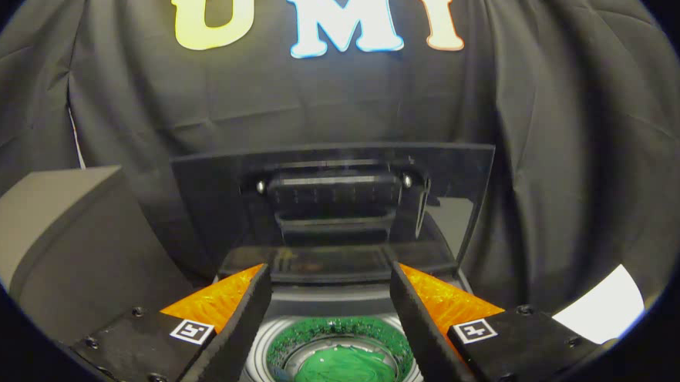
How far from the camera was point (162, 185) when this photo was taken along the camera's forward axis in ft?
2.533

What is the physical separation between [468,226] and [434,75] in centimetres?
71.1

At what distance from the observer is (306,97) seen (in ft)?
2.438

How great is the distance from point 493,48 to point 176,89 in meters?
1.142

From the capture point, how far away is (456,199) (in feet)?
0.902

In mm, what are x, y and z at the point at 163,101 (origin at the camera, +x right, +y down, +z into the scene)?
(-599, -335, 650)

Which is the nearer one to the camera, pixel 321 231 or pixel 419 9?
pixel 321 231

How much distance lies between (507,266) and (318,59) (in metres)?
1.100

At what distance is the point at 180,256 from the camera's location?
91.1 cm

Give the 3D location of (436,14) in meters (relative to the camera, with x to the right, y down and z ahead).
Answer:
(0.359, -0.720, 0.641)

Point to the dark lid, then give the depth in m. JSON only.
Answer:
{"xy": [333, 199], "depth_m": 0.262}

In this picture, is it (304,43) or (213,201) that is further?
(304,43)

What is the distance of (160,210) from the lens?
0.804 m

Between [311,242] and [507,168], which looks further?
[507,168]

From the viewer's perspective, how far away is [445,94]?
800mm

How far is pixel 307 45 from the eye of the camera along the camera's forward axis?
667 mm

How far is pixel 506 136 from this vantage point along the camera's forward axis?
27.40 inches

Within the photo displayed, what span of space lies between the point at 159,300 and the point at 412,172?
396 mm
